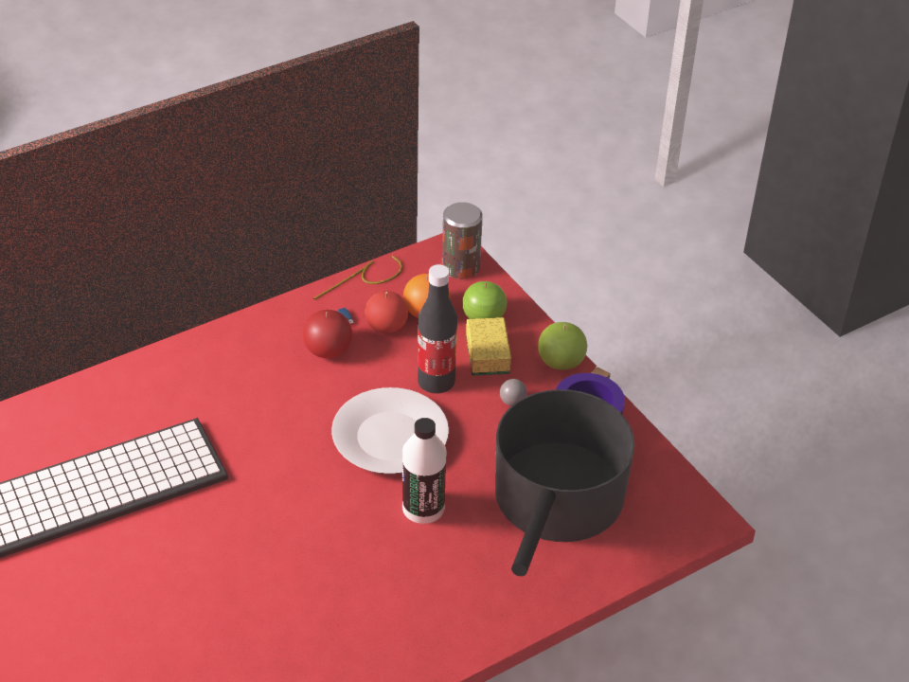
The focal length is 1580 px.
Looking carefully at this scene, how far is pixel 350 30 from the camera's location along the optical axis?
14.970 feet

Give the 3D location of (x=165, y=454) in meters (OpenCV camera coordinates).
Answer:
(-0.434, 0.170, 2.367)

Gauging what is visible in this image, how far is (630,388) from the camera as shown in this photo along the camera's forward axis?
354.3cm

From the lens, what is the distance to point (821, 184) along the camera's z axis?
3534mm

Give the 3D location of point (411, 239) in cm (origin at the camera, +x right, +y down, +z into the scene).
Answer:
(-8.2, -19.4, 300.6)

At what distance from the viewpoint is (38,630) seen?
2.15 meters

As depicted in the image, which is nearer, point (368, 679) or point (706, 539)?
point (368, 679)

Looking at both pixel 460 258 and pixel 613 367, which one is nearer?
pixel 460 258

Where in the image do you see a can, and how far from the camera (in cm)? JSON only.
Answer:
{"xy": [462, 240], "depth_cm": 262.8}

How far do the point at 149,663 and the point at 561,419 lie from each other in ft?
2.31

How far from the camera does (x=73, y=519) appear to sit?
2.27 metres

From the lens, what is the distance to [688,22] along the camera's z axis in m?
3.73

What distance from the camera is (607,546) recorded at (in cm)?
228.3

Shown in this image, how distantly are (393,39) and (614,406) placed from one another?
749mm

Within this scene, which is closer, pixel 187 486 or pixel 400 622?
pixel 400 622

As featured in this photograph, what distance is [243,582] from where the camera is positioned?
7.285ft

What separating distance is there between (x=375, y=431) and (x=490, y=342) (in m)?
0.25

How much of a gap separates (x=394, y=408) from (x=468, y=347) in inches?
7.22
